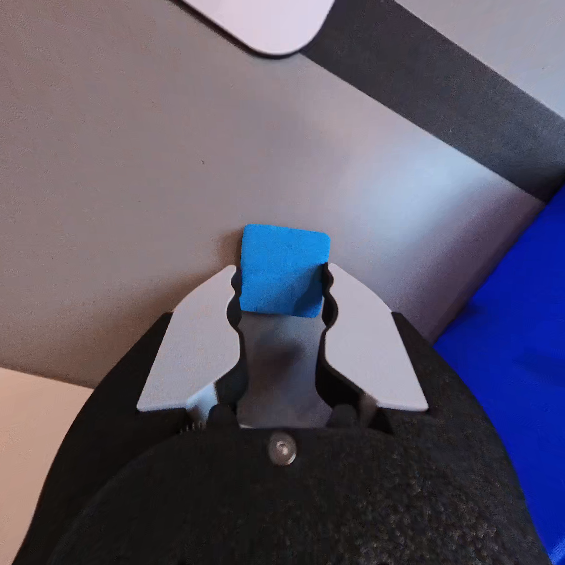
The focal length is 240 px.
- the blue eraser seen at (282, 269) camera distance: 13 cm
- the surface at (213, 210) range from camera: 15 cm
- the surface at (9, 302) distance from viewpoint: 14 cm
